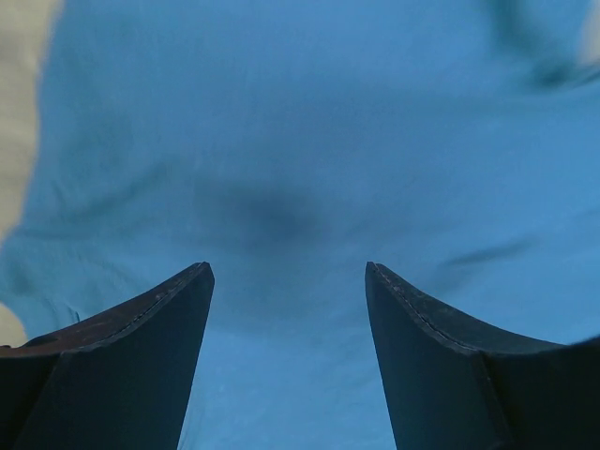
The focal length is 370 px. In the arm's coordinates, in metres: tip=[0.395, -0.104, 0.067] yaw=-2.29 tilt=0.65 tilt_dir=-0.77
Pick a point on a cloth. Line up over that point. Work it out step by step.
Cloth: pixel (291, 169)
Where the gripper would land: (288, 239)
Error right in the picture ≈ 0.002 m
Error up in the picture ≈ 0.037 m
Picture right, in the arm's axes = (cos(yaw), sin(yaw)) = (cos(-2.29), sin(-2.29)) = (-0.659, -0.752)
Picture up, in the arm's axes = (-sin(yaw), cos(yaw)) = (0.752, -0.659)
Move = error right × picture right + error up × picture up = 0.002 × (-0.659, -0.752) + 0.037 × (0.752, -0.659) = (0.027, -0.026) m
Goal = tip + move = (0.395, -0.104) + (0.027, -0.026) = (0.422, -0.130) m
Length of the move = √(0.027² + (-0.026)²) = 0.037 m
Already lined up (within 0.02 m)? 0.037 ≥ 0.02, so no
